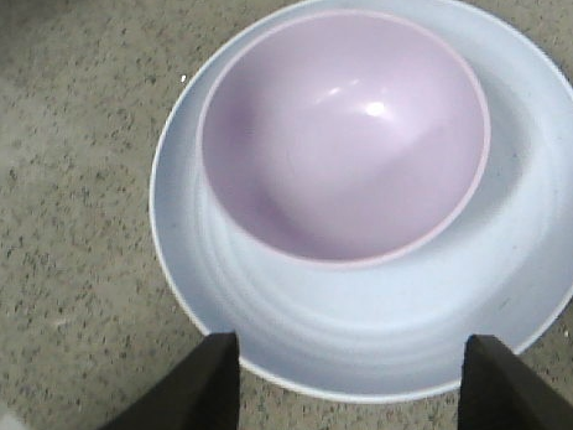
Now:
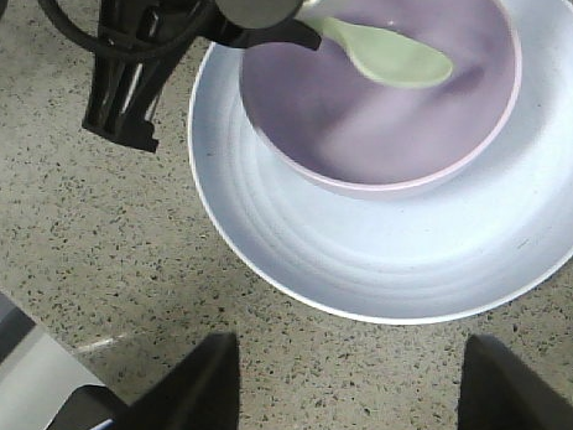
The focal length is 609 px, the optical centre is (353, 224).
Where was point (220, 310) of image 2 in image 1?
hidden
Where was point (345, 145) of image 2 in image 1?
[317, 206]
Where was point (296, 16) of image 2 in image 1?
moved
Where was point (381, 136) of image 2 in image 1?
[354, 195]
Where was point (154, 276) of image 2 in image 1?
[123, 354]
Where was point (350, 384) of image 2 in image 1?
out of view
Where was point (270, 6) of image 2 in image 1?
moved
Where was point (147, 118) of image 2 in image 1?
moved
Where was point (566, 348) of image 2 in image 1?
hidden
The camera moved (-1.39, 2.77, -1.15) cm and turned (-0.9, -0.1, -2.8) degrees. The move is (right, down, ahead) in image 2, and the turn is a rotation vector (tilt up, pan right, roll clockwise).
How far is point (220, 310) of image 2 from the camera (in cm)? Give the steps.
In image 1: hidden, so can't triangulate
Depth ~ 31.9 cm
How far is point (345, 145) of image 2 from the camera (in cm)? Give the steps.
In image 1: (317, 206)
Lens distortion: small
With the camera's turn undone = (317, 206) rotated by (0.9, 0.1, 2.8) degrees = (319, 195)
Disparity in y = 195 - 145 = 50 px
Pixels from centre = 195 - 224 = -29 px
Depth = (focal length * move down - pixels from centre * move ahead) / disparity = (609 * 2.77 - (-29) * (-1.15)) / 50 = (1686.93 - 33.35) / 50 = 1653.58 / 50 = 33.1 cm
